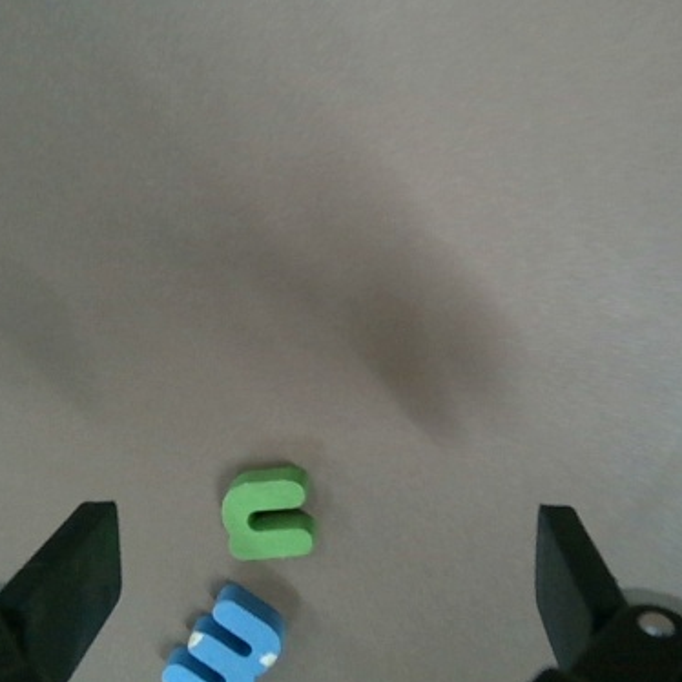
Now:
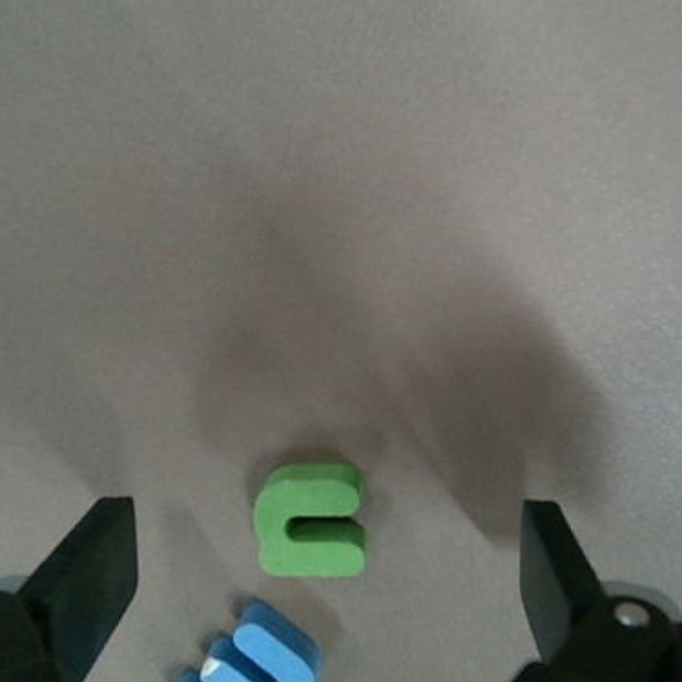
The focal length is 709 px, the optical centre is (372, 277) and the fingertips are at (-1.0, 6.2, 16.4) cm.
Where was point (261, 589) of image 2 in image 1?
[232, 572]
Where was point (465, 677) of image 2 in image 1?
[402, 631]
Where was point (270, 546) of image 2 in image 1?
[237, 536]
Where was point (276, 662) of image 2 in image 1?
[249, 631]
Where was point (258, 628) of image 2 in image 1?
[232, 604]
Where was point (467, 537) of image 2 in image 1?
[394, 518]
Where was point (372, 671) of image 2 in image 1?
[326, 632]
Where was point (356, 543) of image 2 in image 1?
[306, 529]
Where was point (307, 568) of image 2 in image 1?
[268, 552]
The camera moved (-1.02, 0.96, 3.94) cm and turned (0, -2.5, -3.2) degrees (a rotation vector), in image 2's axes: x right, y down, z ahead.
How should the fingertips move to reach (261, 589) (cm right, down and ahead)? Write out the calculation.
In image 1: (232, 572)
Lens distortion: small
With the camera's turn undone = (232, 572) rotated by (0, 2.5, 3.2) degrees = (248, 562)
Disparity in y = 562 − 589 = -27 px
Pixels from centre = 562 − 277 = 285 px
Depth = (focal length × move down − pixels from centre × move ahead) / disparity = (709 × 0.96 − 285 × 3.94) / (-27) = (680.64 − 1122.9) / (-27) = -442.26 / (-27) = 16.4 cm
Right of the camera = (x − centre x) × depth / focal length = (261 − 372) × 16.4 / 709 = -2.6 cm
Down from the camera = (y − centre y) × depth / focal length = (589 − 277) × 16.4 / 709 = 7.2 cm
Offset = (right, down, depth) − fingertips = (-2.6, 7.2, 16.4) − (-1.0, 6.2, 16.4) = (-1.6, 1.0, 0.0) cm
Is that point where the fingertips would close? yes
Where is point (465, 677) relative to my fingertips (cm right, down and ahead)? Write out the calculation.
In image 1: (402, 631)
Lens distortion: small
With the camera's turn undone = (402, 631) rotated by (0, 2.5, 3.2) degrees = (413, 634)
Disparity in x = 413 − 465 = -52 px
Pixels from centre = 413 − 372 = 41 px
Depth = (focal length × move right − pixels from centre × move ahead) / disparity = (709 × (-1.02) − 41 × 3.94) / (-52) = (-723.18 − 161.54) / (-52) = -884.72 / (-52) = 17.0 cm
Right of the camera = (x − centre x) × depth / focal length = (465 − 372) × 17.0 / 709 = 2.2 cm
Down from the camera = (y − centre y) × depth / focal length = (677 − 277) × 17.0 / 709 = 9.6 cm
Offset = (right, down, depth) − fingertips = (2.2, 9.6, 17.0) − (-1.0, 6.2, 16.4) = (3.2, 3.4, 0.6) cm
Is that point where the fingertips would close? no
